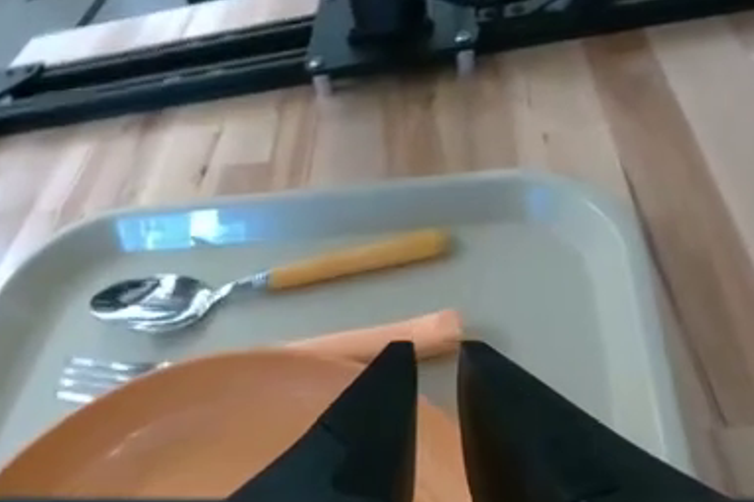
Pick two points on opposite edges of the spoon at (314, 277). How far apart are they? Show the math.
Actual span ~ 18.7 cm
Edge pixels: (95, 314), (435, 257)
Apparent span = sqrt((435 - 95)**2 + (314 - 257)**2) = 345 px
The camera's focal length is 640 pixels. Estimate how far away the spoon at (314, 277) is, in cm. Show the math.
Distance from the camera = focal length * actual span / apparent span = 640 * 18.7 / 345 = 34.7 cm
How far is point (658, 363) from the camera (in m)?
0.257
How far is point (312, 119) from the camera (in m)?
0.462
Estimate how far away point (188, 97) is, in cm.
51.2
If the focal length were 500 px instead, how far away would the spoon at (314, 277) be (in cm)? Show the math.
Distance from the camera = focal length * actual span / apparent span = 500 * 18.7 / 345 = 27.1 cm
